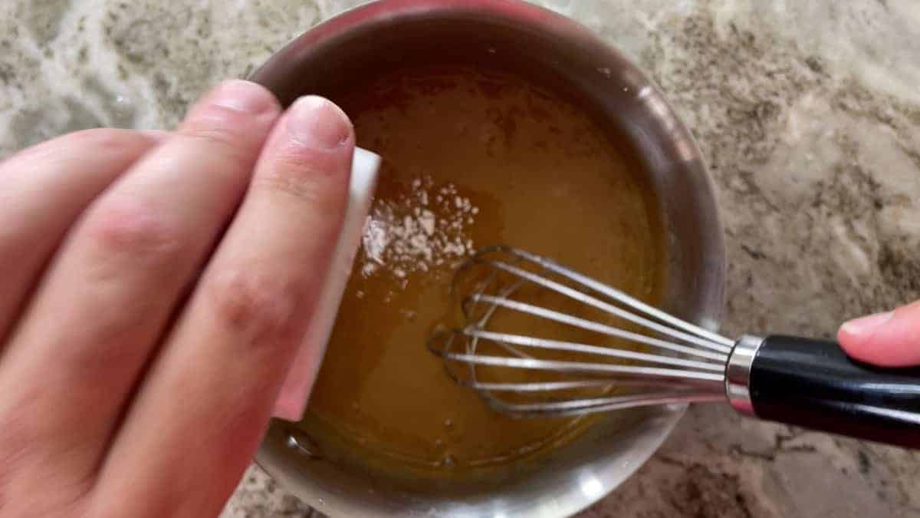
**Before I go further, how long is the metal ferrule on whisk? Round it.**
I'd put the metal ferrule on whisk at 2cm.

